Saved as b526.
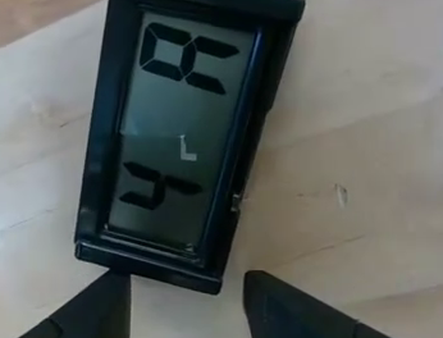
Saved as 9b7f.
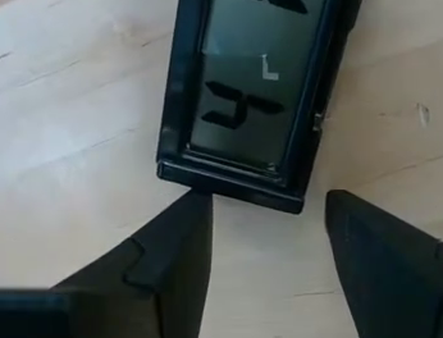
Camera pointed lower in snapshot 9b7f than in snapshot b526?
yes
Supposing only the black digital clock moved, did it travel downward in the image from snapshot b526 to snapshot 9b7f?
no
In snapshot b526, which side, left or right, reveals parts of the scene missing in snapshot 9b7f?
right
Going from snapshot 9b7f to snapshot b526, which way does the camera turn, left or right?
right
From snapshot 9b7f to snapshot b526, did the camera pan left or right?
right
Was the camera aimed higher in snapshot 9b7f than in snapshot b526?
no
